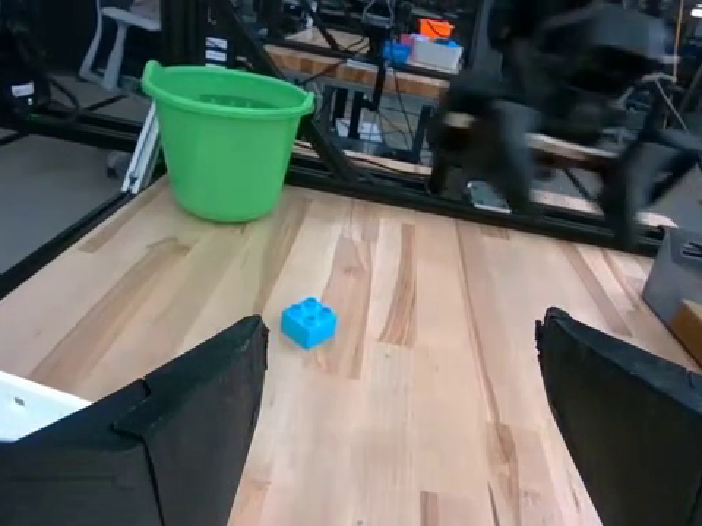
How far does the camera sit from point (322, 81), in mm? Approx. 1565 millimeters
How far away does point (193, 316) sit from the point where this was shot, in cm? Approx. 38.0 centimeters
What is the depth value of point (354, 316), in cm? Approx. 41.3 centimeters
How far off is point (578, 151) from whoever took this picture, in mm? Approx. 327 millimeters
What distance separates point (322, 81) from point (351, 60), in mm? Approx. 115 millimeters
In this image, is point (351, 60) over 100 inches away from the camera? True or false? False
